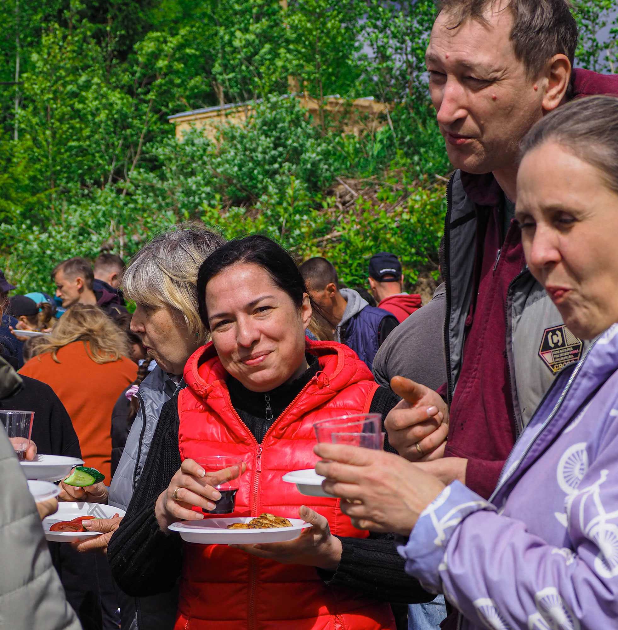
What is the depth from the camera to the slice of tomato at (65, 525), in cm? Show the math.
Opposite edges: (49, 530), (82, 524)
Actual span across the line of sight ≈ 13.3 cm
Apparent span = √((82 − 49)² + (530 − 524)²) = 34 px
Focal length ≈ 740 px
Depth = focal length × actual span / apparent span = 740 × 13.3 / 34 = 289.5 cm
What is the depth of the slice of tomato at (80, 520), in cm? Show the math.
Opposite edges: (69, 523), (96, 517)
Actual span across the line of sight ≈ 11.0 cm
Apparent span = √((96 − 69)² + (523 − 517)²) = 28 px
Depth = focal length × actual span / apparent span = 740 × 11.0 / 28 = 290.7 cm
